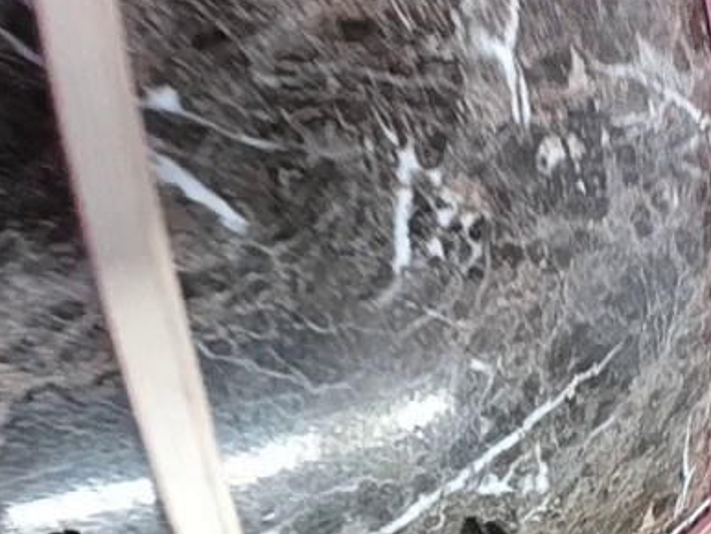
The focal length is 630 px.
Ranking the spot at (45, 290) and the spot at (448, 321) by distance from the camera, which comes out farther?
The spot at (448, 321).
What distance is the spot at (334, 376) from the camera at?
Roughly 7.7 inches.
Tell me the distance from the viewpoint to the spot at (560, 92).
Roughly 9.0 inches.
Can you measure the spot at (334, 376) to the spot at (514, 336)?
Roughly 3.0 inches.
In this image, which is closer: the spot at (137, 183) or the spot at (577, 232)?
The spot at (137, 183).
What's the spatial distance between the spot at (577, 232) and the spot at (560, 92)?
Roughly 2.2 inches.
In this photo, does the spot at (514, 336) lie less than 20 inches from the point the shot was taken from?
Yes.
